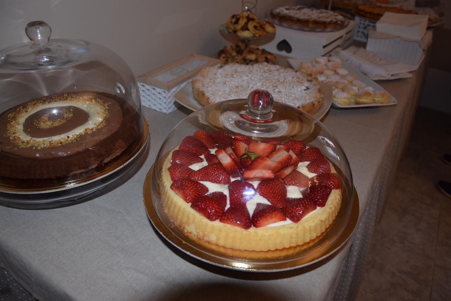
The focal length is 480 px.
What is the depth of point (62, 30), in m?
0.97
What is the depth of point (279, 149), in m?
0.76
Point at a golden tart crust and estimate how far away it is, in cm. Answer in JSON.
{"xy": [251, 234], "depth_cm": 66.1}
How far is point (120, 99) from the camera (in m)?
0.88
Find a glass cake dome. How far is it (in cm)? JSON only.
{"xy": [257, 129], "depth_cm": 75.6}
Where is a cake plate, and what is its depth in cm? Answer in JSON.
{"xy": [259, 257], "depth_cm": 66.2}
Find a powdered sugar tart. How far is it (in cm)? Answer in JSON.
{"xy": [259, 79], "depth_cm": 112.4}
